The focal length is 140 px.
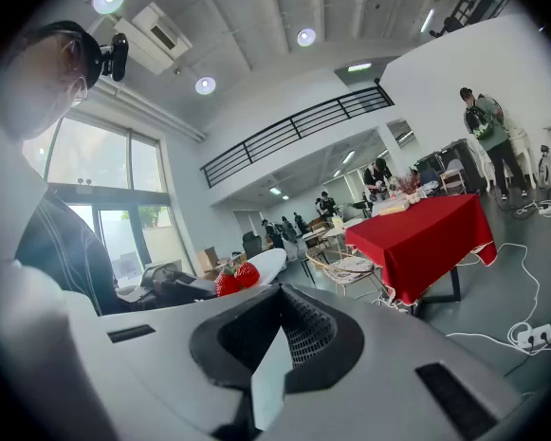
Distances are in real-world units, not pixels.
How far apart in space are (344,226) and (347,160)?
13.621 feet

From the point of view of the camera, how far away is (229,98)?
356.5cm

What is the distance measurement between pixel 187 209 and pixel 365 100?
5.62 m

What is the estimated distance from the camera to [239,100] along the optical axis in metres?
3.57

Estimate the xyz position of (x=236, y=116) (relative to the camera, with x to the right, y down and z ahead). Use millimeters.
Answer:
(-1200, -3114, 3666)

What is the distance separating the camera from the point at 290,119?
3.40 m

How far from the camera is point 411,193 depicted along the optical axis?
820mm

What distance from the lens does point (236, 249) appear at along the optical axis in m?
4.31

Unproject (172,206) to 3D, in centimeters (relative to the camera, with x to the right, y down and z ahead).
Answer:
(-243.4, -32.0, 298.6)

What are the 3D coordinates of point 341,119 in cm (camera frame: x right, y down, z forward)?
(175.6, -270.1, 312.8)

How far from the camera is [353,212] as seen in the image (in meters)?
2.68

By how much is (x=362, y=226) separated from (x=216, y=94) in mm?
5050

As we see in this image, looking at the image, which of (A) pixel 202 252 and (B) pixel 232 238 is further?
(B) pixel 232 238

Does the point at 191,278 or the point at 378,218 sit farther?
the point at 378,218

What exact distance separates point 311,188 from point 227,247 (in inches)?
161.47

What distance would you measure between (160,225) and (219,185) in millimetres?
1865

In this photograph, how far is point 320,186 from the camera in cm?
580.9

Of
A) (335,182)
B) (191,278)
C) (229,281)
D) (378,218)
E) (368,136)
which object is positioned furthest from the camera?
(335,182)

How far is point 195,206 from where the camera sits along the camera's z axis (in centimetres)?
343.0

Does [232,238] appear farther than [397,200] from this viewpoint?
Yes

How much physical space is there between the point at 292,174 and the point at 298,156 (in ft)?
3.72

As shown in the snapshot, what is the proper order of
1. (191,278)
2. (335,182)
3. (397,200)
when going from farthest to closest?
1. (335,182)
2. (397,200)
3. (191,278)

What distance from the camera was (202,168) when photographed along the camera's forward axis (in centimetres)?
405.9
